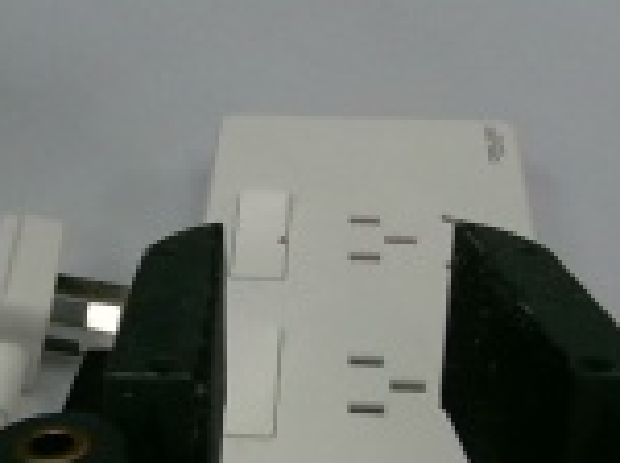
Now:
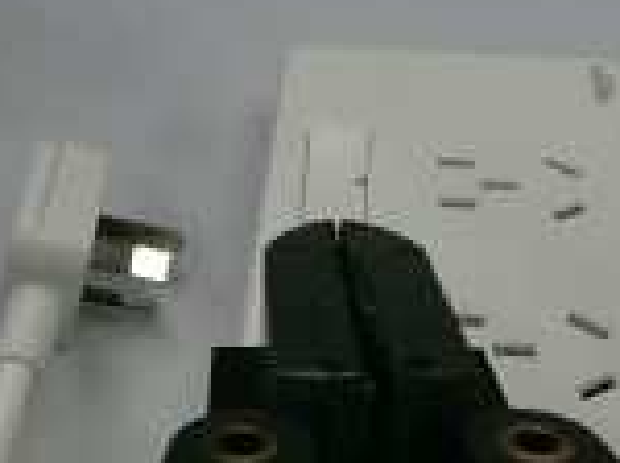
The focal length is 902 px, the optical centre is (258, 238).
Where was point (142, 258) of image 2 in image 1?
[95, 312]
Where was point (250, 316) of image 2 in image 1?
hidden
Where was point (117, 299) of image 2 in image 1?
[75, 348]
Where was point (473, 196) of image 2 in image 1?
[378, 250]
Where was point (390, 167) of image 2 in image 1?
[308, 226]
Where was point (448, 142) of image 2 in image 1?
[359, 202]
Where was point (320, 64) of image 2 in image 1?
[250, 132]
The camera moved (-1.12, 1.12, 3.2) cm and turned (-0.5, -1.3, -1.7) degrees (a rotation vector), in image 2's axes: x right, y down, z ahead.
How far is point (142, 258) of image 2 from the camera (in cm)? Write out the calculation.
In image 1: (95, 312)
Lens distortion: small
Without the rotation = (95, 312) rotated by (0.5, 1.3, 1.7) degrees = (114, 299)
Shift in y = 299 - 258 = 41 px
Pixels from centre = 299 - 238 = 61 px
Depth = (focal length * move down - pixels from centre * move ahead) / shift = (902 * 1.12 - 61 * 3.2) / 41 = (1010.24 - 195.2) / 41 = 815.04 / 41 = 19.9 cm
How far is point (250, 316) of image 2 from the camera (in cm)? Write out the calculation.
In image 1: hidden, so can't triangulate
Depth ~ 19.2 cm
